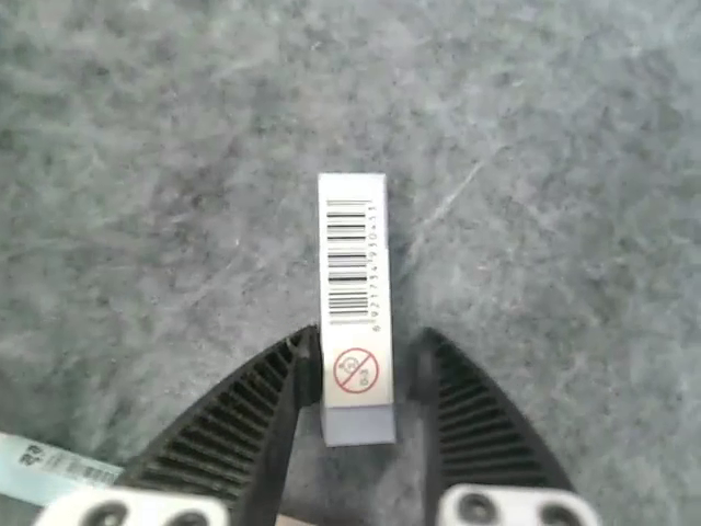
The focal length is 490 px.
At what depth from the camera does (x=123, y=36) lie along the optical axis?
13.9 centimetres

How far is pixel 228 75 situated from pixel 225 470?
10.5 centimetres

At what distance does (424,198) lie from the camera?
5.54 inches

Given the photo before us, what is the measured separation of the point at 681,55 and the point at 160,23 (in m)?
0.154

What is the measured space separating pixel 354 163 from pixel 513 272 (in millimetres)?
55

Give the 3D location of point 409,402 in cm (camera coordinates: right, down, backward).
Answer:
(1.3, 3.8, -13.5)

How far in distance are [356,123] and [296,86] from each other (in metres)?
0.020

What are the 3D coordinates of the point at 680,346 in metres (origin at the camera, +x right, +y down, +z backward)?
(0.091, 0.024, -0.141)

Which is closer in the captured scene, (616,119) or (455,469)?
(455,469)

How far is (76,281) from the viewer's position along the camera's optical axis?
134 millimetres

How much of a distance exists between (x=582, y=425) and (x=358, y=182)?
3.60 inches

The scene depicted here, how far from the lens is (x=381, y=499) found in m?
0.134

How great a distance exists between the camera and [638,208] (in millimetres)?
144

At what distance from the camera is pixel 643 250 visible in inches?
5.63

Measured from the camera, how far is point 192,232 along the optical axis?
0.136 metres

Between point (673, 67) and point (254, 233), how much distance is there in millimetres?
134

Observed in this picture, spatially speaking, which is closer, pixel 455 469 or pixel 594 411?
pixel 455 469

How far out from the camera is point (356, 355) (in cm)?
12.3

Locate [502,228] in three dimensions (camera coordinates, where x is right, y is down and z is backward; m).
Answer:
(0.041, -0.010, -0.141)

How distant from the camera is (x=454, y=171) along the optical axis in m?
0.142

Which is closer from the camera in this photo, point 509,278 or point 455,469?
point 455,469
